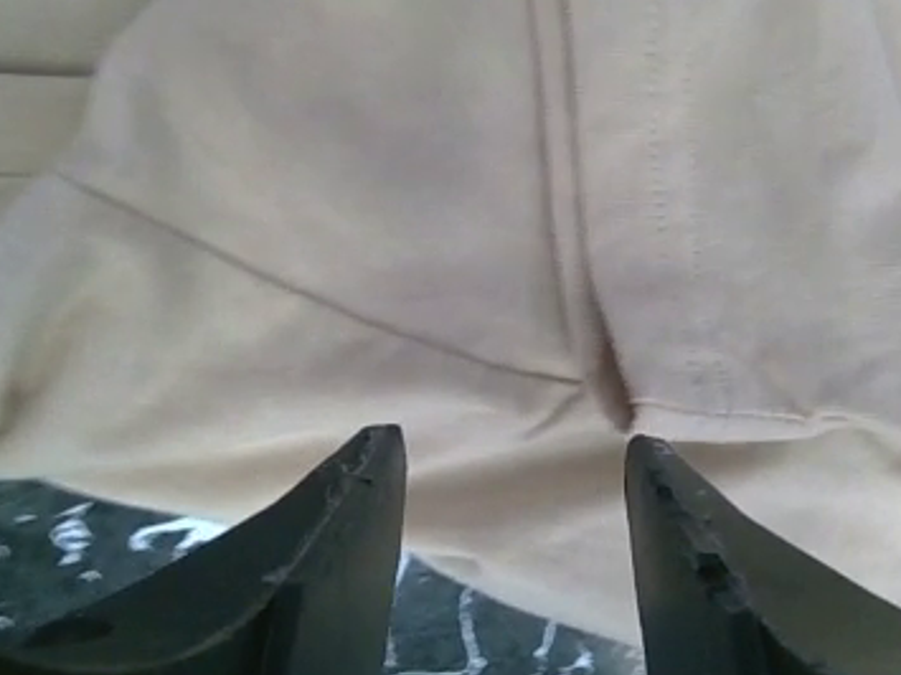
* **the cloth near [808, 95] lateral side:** Right
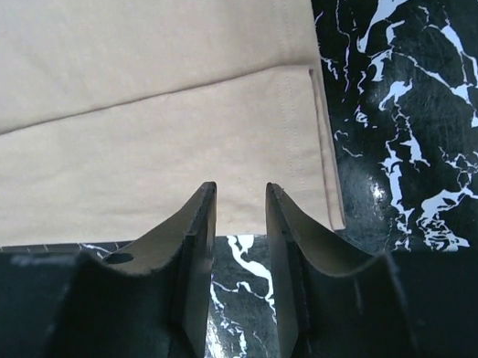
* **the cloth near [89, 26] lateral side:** Left
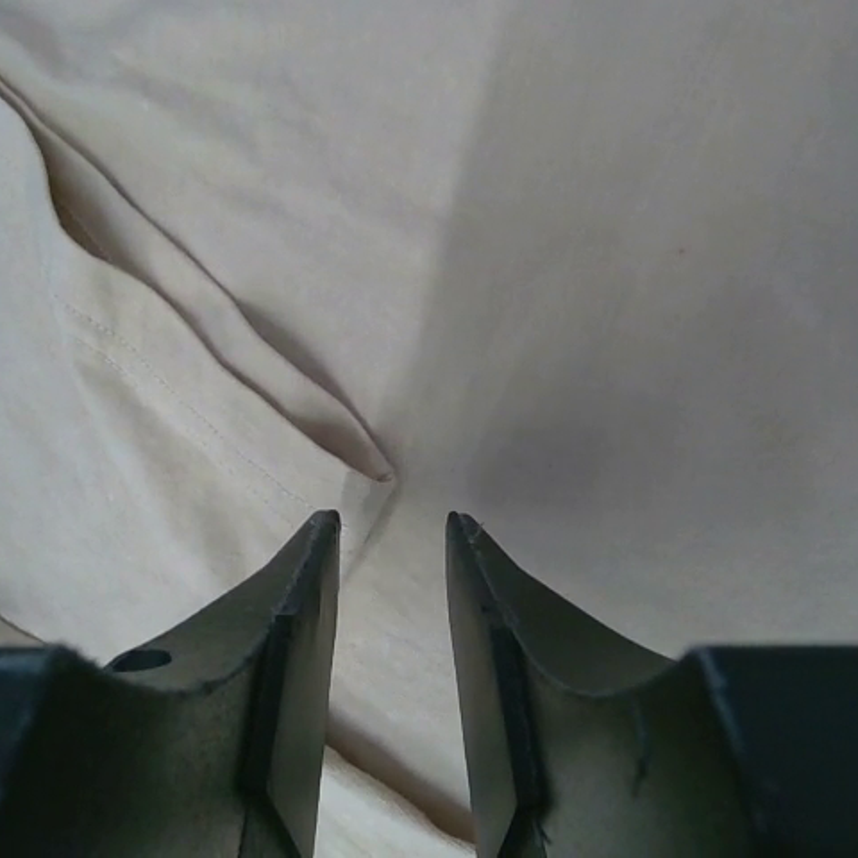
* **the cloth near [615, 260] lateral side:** Right
